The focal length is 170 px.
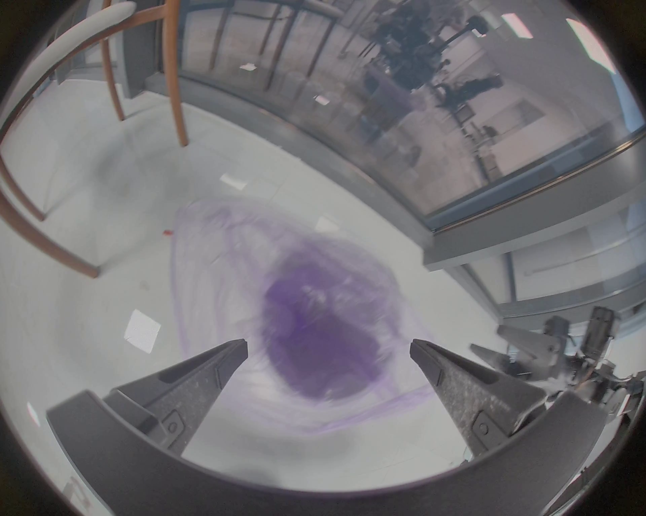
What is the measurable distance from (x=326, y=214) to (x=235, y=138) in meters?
0.40

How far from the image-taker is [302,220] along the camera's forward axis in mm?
502

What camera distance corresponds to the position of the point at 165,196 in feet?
1.12

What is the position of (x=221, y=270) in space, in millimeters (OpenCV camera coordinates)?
(-235, 31, 374)

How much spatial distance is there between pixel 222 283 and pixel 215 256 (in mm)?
67

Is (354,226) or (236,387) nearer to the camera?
(236,387)

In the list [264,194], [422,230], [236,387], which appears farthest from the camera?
[422,230]

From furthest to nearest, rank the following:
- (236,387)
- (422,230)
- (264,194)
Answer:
(422,230), (264,194), (236,387)

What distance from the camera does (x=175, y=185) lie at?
14.01 inches

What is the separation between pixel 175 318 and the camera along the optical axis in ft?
0.99

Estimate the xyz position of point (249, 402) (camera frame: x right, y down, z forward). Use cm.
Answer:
(-17.0, 33.8, 31.7)

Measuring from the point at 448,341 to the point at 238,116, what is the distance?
4.090 ft

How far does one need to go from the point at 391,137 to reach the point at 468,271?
84.5 cm

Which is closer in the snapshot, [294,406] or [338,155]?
[294,406]

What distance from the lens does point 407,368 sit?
525 millimetres

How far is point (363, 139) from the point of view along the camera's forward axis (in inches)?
19.87

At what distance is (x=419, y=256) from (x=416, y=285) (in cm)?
13.3

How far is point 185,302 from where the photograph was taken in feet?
1.06

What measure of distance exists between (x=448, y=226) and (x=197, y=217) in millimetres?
880

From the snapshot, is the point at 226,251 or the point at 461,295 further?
the point at 461,295

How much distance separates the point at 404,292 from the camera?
2.008ft

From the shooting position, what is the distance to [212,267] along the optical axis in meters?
0.37

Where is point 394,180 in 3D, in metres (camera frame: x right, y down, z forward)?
(0.272, -0.288, 0.594)
